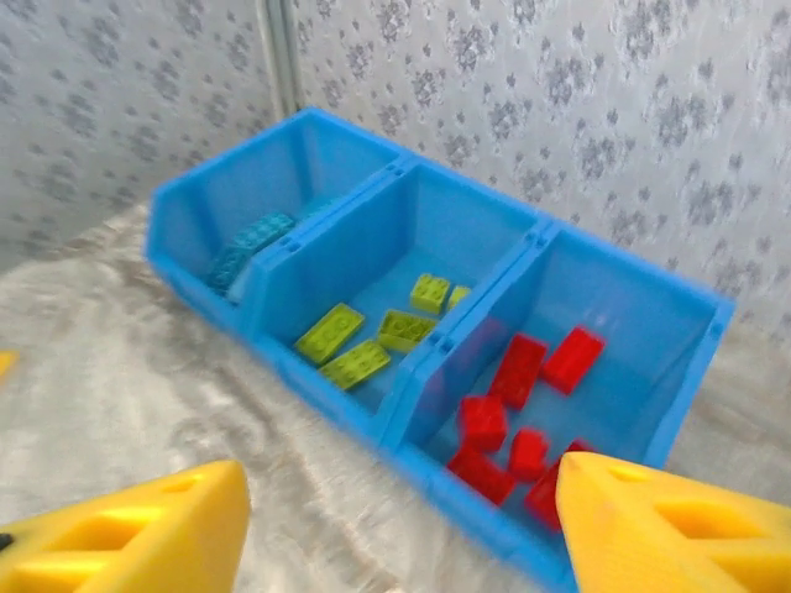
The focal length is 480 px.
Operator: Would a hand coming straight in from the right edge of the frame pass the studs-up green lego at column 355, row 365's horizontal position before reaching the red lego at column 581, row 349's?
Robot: No.
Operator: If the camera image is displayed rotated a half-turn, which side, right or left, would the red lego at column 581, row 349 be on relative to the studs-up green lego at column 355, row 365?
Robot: Left.
